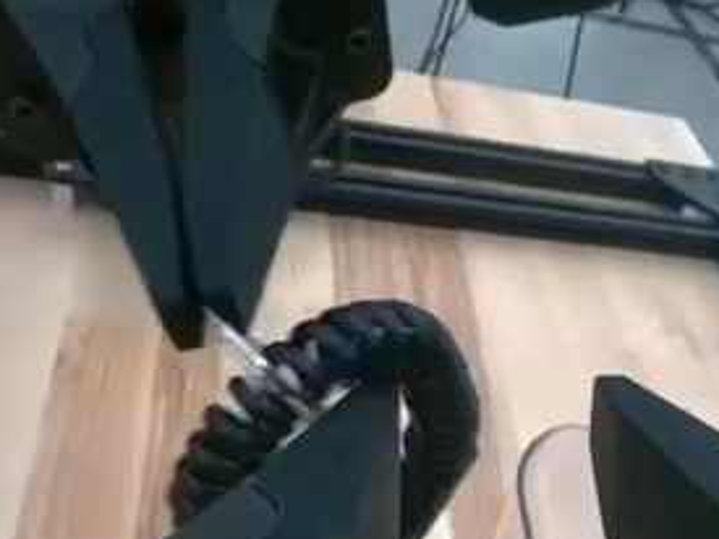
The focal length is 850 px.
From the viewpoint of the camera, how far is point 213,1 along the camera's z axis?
132 millimetres

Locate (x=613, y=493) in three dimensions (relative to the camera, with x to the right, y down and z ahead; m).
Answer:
(0.029, 0.025, 0.095)

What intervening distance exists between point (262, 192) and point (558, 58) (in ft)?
8.904

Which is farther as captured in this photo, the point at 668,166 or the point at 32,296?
the point at 668,166

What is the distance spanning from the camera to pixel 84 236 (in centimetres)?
44.7

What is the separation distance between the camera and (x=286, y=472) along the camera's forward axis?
0.256 feet

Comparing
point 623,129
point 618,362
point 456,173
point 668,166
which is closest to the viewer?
point 618,362

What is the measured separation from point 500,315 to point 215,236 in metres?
0.365

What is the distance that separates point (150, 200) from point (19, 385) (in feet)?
0.930

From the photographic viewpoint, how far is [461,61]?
2.509 m

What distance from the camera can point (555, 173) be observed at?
56.1 centimetres

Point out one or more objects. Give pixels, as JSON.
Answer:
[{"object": "black coiled spring keychain", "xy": [432, 391]}]

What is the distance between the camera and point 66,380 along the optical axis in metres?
0.381

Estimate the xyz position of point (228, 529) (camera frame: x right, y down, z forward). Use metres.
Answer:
(-0.010, 0.020, 0.067)

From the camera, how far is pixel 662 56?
2.876m

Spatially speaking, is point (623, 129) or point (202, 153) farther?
point (623, 129)

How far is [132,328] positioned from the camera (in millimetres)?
411

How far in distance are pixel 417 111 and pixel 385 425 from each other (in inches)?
20.64
